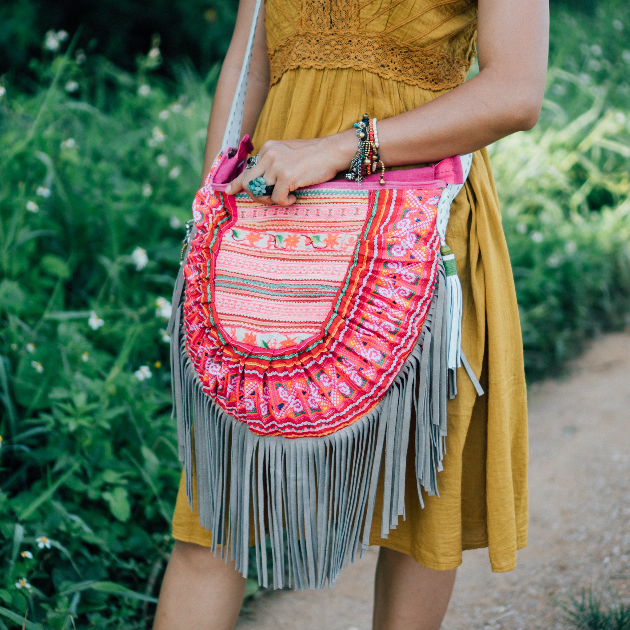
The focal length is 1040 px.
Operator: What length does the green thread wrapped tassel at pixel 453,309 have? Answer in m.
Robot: 0.17 m
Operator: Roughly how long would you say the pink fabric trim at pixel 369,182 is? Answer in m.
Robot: 0.33 m
